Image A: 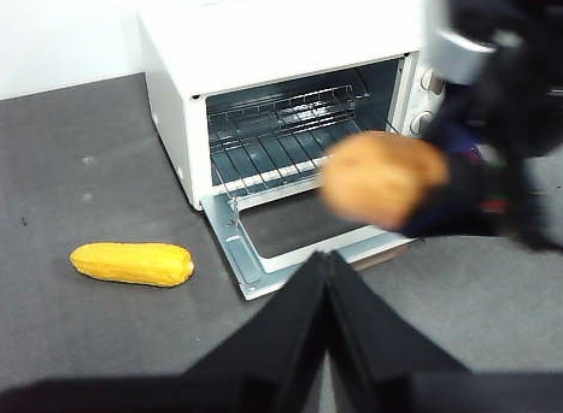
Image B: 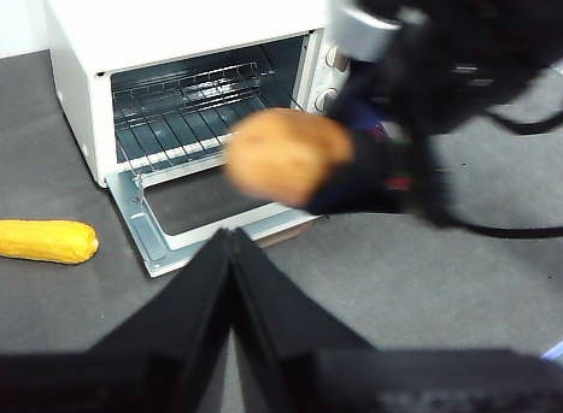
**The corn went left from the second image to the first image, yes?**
No.

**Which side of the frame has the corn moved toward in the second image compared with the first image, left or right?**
Left.

